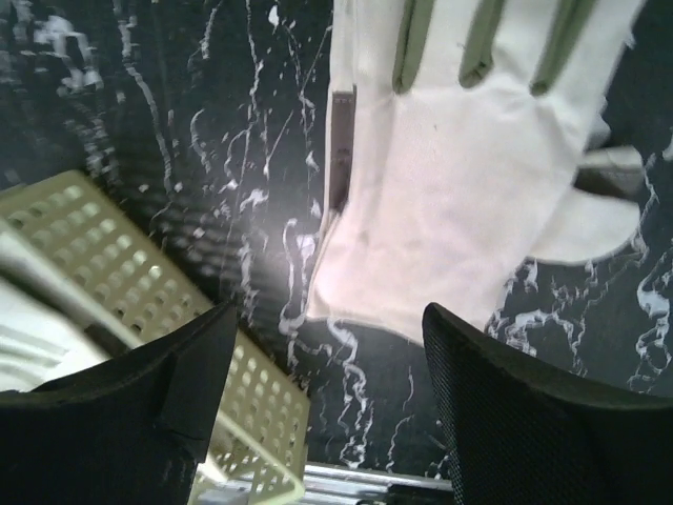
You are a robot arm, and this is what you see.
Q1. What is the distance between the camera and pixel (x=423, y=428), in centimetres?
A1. 37.8 cm

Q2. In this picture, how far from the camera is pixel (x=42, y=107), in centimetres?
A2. 27.0 cm

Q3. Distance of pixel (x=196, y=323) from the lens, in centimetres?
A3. 11.7 cm

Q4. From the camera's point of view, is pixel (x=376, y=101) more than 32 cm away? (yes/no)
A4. no

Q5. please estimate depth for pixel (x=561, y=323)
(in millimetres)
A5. 302 mm

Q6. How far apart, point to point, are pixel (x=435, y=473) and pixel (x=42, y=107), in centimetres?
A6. 45.3 cm

